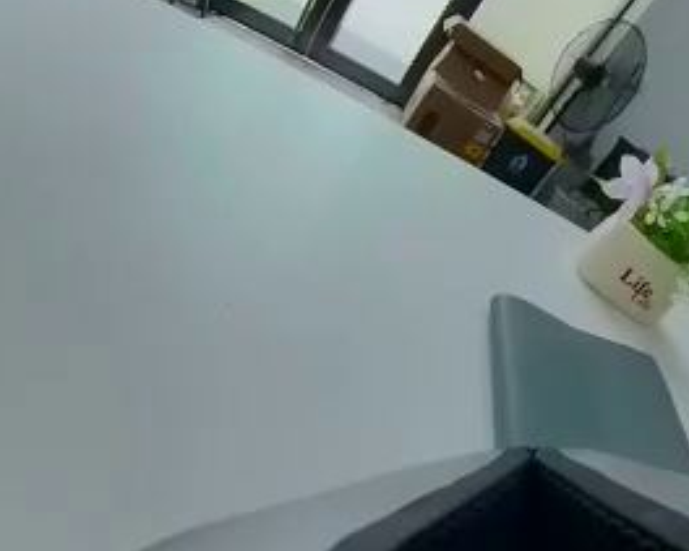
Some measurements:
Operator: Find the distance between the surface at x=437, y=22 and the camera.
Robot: The surface at x=437, y=22 sits about 2.39 meters away.
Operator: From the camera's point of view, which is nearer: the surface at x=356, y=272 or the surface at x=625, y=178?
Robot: The surface at x=356, y=272, by the look of it.
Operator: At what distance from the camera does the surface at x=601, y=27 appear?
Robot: Its depth is about 2.06 meters.
